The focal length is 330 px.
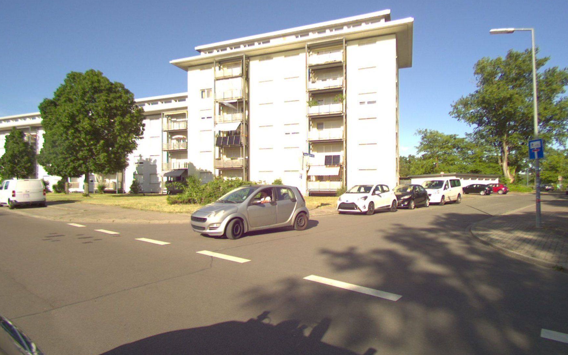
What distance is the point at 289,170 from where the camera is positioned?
129 feet

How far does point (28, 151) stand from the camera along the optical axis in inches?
1709

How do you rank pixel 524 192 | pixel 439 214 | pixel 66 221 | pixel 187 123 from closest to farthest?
pixel 66 221
pixel 439 214
pixel 187 123
pixel 524 192

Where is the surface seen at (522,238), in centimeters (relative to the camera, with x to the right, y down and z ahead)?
(627, 157, 867)

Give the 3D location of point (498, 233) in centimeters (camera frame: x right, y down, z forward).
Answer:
(623, 156, 954)

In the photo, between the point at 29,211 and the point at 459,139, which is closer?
the point at 29,211

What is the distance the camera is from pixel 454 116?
61.7 meters

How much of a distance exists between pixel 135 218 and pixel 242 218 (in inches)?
246

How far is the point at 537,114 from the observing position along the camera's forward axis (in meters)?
50.8

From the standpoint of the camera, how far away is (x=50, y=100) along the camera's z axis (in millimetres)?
28922

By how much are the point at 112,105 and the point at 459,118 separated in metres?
58.3

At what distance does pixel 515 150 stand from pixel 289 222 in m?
61.2

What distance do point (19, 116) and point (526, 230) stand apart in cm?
8095

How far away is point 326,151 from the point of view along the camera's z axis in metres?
38.2

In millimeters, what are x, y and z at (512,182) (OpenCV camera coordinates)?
(39149, 759, 56399)

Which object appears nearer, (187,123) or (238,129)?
(238,129)

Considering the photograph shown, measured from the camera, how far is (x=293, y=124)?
129 ft

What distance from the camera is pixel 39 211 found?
56.5ft

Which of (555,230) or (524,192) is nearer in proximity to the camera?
(555,230)

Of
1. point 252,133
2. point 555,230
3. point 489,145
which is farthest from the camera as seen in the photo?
point 489,145

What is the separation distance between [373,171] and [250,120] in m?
16.4

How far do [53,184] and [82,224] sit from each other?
164ft

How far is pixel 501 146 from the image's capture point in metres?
59.5
